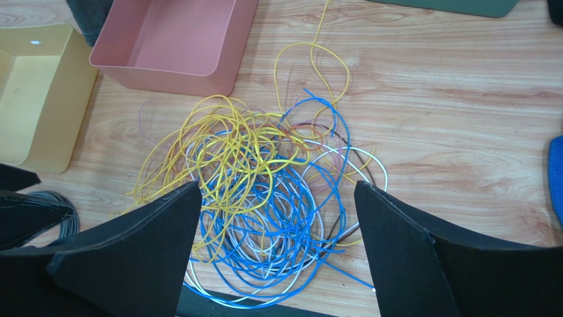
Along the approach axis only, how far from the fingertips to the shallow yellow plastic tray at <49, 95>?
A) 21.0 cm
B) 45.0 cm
A) 21.0 cm

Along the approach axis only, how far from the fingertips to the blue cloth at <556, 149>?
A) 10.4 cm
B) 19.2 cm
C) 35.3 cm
A) 10.4 cm

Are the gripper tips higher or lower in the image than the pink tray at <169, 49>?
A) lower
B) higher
A) lower

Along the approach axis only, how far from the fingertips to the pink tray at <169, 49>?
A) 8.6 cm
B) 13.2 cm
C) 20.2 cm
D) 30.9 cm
D) 30.9 cm

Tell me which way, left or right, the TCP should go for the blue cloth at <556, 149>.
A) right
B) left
A) right

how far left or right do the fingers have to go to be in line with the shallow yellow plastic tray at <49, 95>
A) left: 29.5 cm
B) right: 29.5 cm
A) left: 29.5 cm

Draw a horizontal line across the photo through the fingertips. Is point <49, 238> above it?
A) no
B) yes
A) no

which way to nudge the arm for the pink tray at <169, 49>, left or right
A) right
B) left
B) left

